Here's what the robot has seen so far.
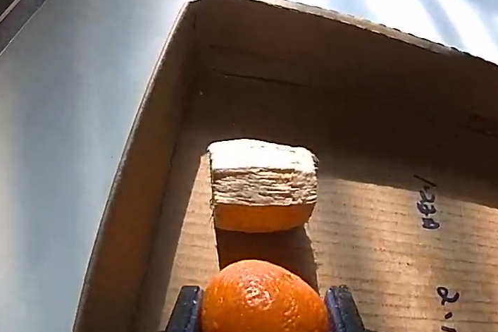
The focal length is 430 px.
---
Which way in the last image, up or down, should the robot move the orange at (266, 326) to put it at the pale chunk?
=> up
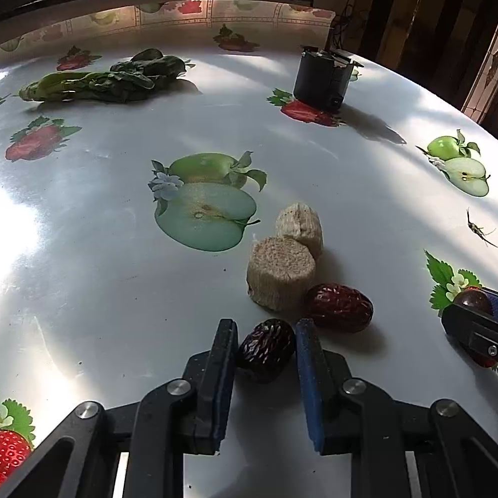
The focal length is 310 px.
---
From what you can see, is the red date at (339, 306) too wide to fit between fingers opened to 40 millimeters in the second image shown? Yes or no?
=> no
